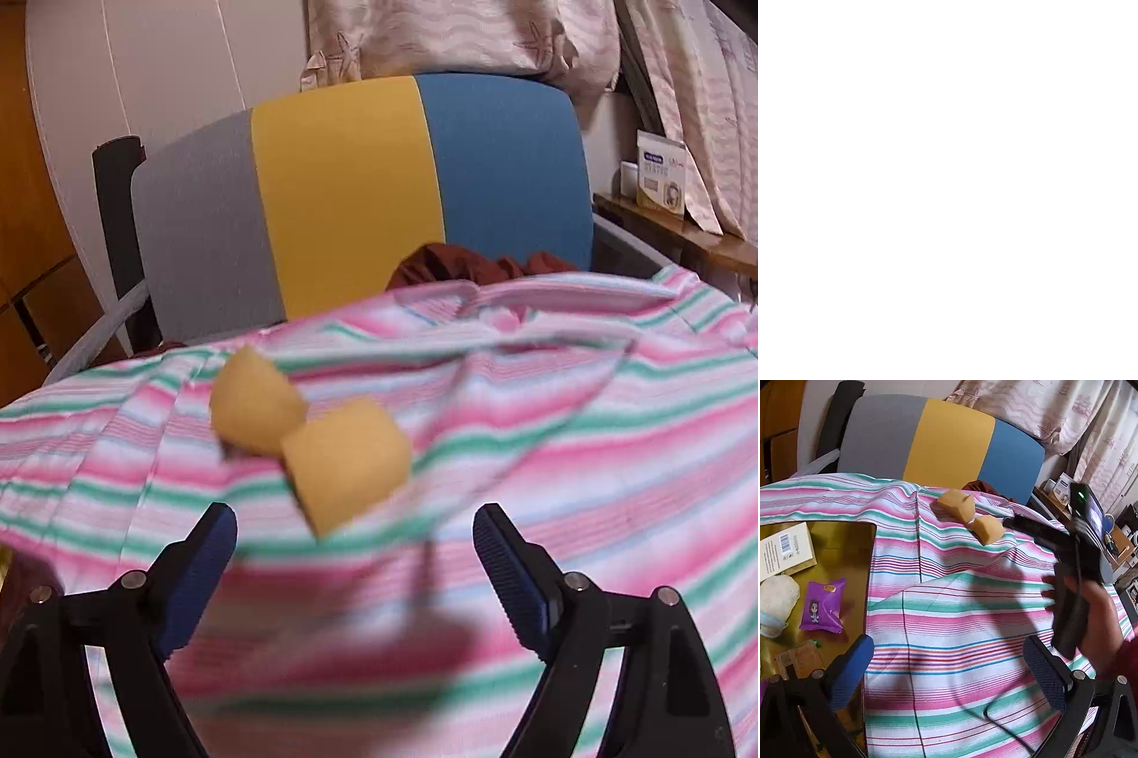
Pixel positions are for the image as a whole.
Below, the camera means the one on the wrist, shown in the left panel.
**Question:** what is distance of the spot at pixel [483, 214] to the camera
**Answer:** 68.9 cm

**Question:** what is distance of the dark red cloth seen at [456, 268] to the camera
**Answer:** 49.3 cm

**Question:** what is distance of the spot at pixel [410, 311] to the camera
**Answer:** 33.2 cm

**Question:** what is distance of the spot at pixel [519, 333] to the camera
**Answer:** 29.0 cm

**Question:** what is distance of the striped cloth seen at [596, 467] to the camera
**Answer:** 19.3 cm

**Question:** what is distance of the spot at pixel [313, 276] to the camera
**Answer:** 76.5 cm

